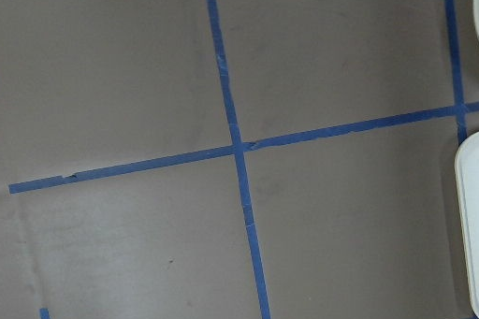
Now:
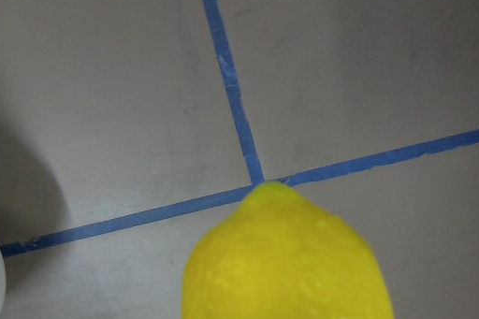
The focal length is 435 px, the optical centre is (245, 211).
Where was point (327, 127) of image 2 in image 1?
[286, 108]
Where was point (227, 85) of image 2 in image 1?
[221, 74]
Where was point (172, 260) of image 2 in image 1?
[171, 197]
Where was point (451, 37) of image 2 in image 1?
[368, 55]
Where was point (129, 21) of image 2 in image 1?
[160, 28]
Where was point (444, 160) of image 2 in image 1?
[366, 137]
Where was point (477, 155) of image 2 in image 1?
[388, 135]
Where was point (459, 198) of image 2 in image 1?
[377, 166]
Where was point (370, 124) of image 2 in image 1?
[315, 108]
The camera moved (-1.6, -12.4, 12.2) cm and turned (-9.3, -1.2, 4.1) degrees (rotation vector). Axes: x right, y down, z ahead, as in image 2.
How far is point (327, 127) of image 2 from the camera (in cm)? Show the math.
In image 1: (286, 108)
Lens distortion: small
Without the rotation = (286, 108) rotated by (9.3, 1.2, -4.1) degrees = (287, 26)
Parallax in y = 26 - 127 = -101 px
Pixels from centre = 26 - 211 = -185 px
Depth = (focal length * move down - pixels from centre * move ahead) / parallax = (435 * (-12.4) - (-185) * 12.2) / (-101) = (-5394 - (-2257)) / (-101) = -3137 / (-101) = 31.1 cm
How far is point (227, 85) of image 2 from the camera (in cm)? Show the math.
In image 1: (221, 74)
Lens distortion: small
Without the rotation = (221, 74) rotated by (9.3, 1.2, -4.1) degrees = (216, -6)
Parallax in y = -6 - 85 = -91 px
Pixels from centre = -6 - 211 = -217 px
Depth = (focal length * move down - pixels from centre * move ahead) / parallax = (435 * (-12.4) - (-217) * 12.2) / (-91) = (-5394 - (-2647.4)) / (-91) = -2746.6 / (-91) = 30.2 cm
